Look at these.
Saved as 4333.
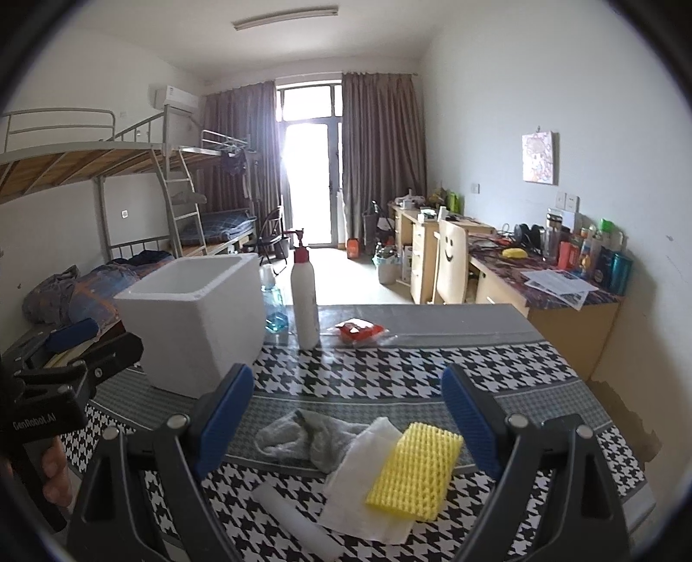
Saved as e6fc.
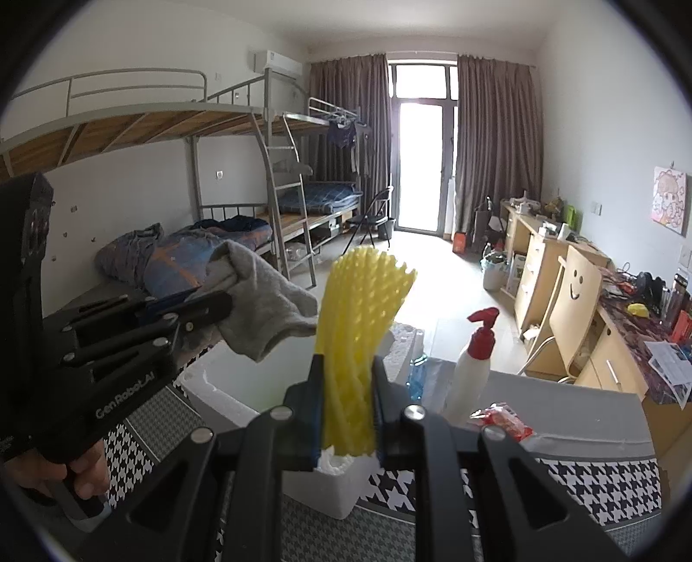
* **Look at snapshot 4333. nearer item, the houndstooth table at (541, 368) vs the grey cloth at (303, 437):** The grey cloth
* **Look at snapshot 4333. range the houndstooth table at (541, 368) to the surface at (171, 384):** 59.1 cm
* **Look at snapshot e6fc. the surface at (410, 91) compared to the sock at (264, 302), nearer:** The sock at (264, 302)
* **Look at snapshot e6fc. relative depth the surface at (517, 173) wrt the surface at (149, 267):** 160.9 cm
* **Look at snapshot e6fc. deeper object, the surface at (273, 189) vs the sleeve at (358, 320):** The surface at (273, 189)
